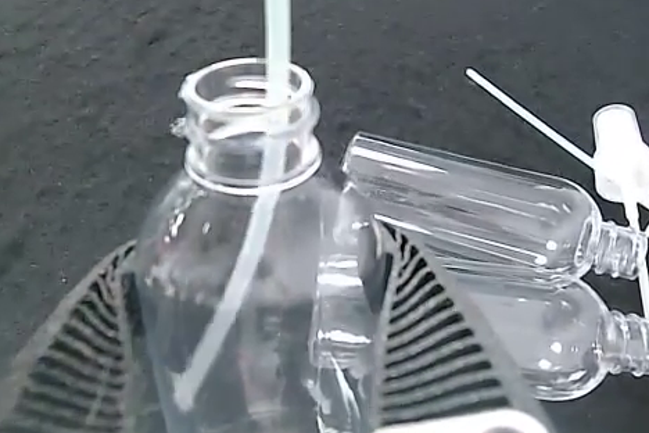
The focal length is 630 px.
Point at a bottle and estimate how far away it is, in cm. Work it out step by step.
Pixel: (476, 210)
Edges: (358, 189), (644, 255)
Span in the image = sqrt((644 - 358)**2 + (255 - 189)**2) = 294 px
Real span ~ 10.1 cm
Distance = focal length * real span / span in the image = 630 * 10.1 / 294 = 21.6 cm
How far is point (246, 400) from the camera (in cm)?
11.3
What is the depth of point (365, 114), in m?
0.306
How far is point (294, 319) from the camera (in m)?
0.108
